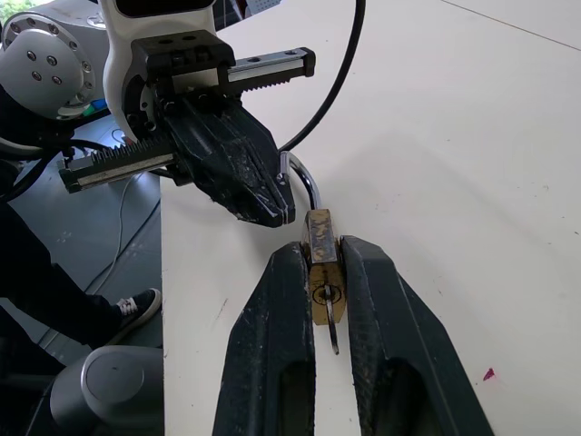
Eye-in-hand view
How far into the scene is the brass padlock seen at column 322, row 263, counting from the camera? approximately 9.1 cm
If you measured from the camera, would the spot at pixel column 100, row 404 or the spot at pixel column 123, row 43 be closer? the spot at pixel column 123, row 43
Is it the spot at pixel column 368, row 262 or the spot at pixel column 232, row 133 that's closer to the camera? the spot at pixel column 368, row 262
Work out how far the spot at pixel column 438, row 341 is from the camera's viewpoint. approximately 6.3 cm
